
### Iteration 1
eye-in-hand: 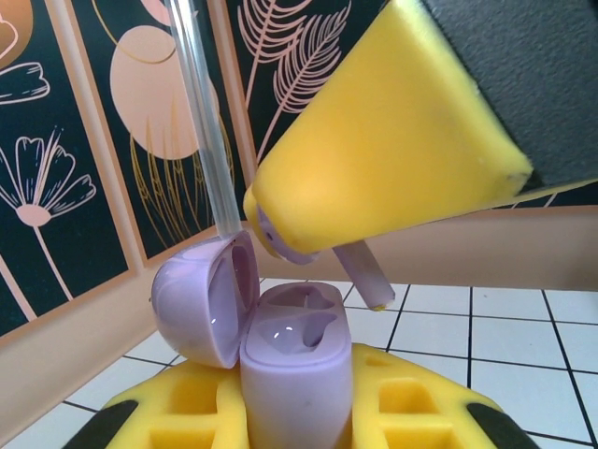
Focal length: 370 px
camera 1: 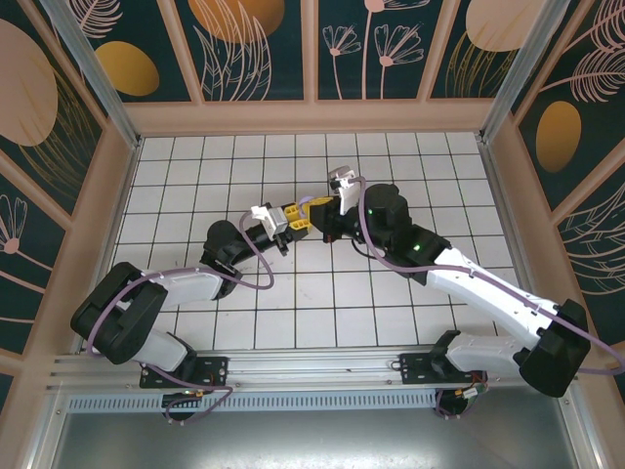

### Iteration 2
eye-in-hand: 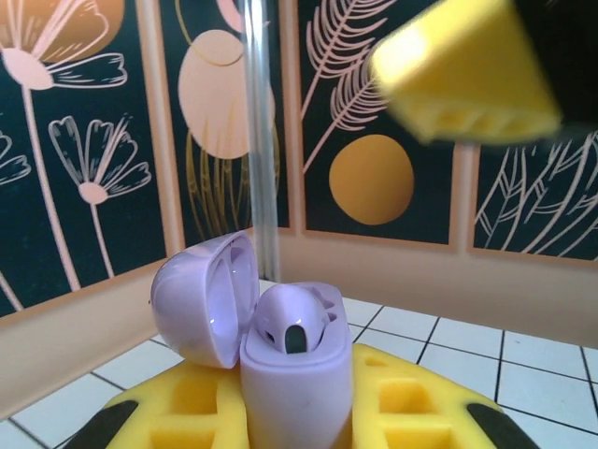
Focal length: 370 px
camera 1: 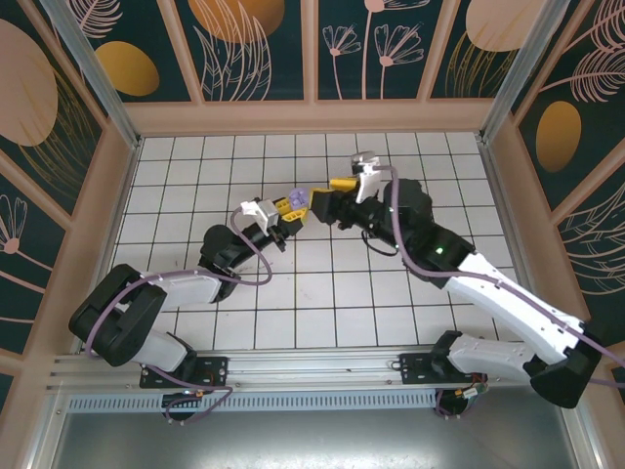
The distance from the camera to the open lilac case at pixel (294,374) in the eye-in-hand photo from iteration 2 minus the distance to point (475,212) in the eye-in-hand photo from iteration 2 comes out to -59.4 cm.
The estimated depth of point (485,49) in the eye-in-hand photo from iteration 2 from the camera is 11.4 cm.
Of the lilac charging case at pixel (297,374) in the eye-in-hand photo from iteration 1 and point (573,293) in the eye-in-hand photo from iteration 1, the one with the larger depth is point (573,293) in the eye-in-hand photo from iteration 1.
